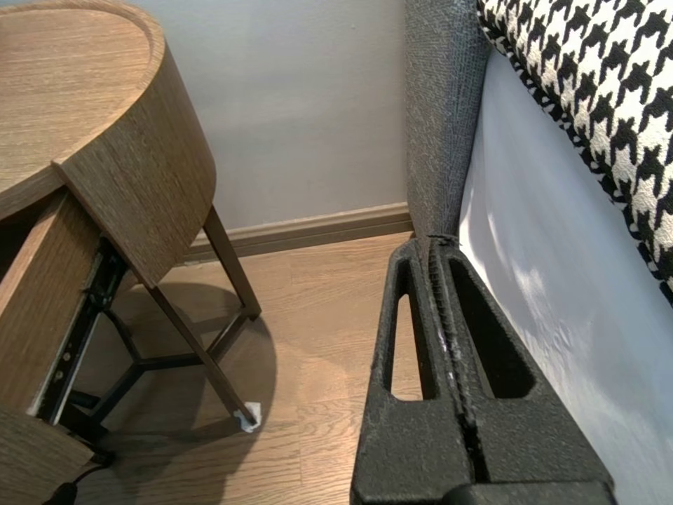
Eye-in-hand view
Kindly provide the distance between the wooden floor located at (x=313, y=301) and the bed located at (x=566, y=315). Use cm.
Somewhere around 71.6 cm.
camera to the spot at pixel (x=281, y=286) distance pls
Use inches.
41.7 in.
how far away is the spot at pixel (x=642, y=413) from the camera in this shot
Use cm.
The spot at pixel (x=642, y=413) sits about 27.5 cm away.
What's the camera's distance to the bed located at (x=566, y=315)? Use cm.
Depth: 34.8 cm.
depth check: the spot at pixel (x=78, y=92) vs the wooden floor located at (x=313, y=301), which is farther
Farther: the wooden floor located at (x=313, y=301)
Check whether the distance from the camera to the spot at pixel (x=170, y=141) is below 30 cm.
no
